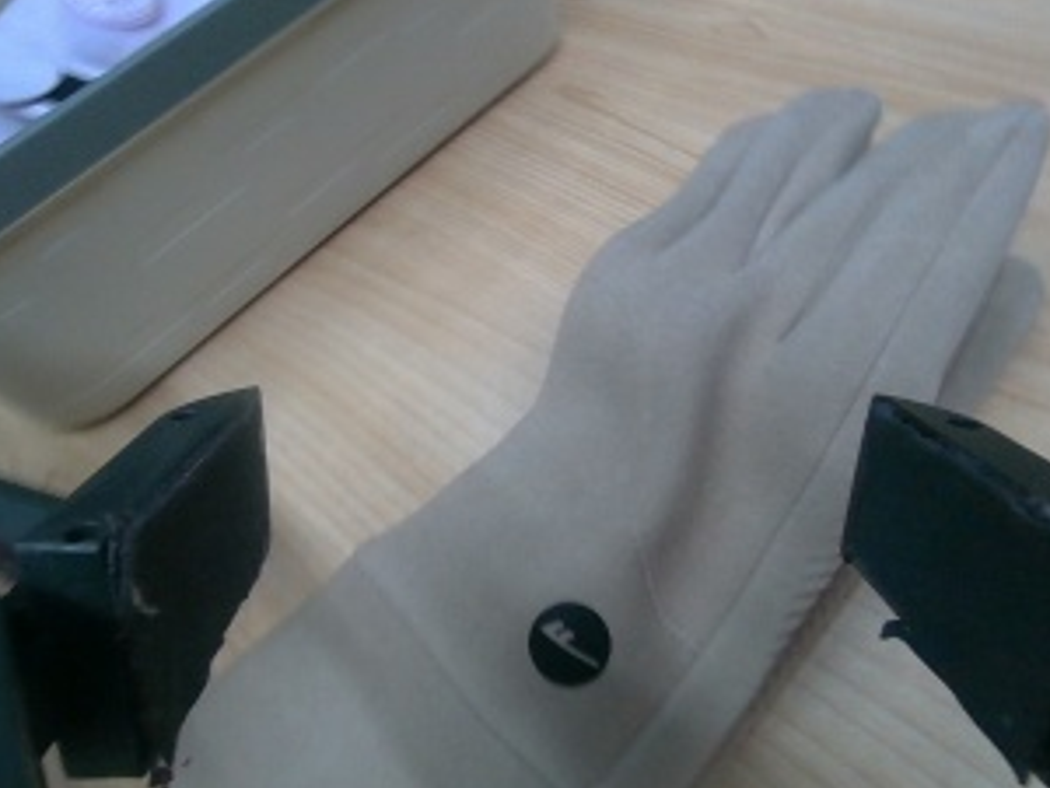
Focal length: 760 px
(1) width of the small round black badge located at [568, 632]? Reply in plain English.
Solution: It measures about 1.6 centimetres.
(2) Depth-wise, which is further back, the small round black badge located at [568, 632] or the bin located at [89, 250]? Reply in plain English.
Solution: It would be the bin.
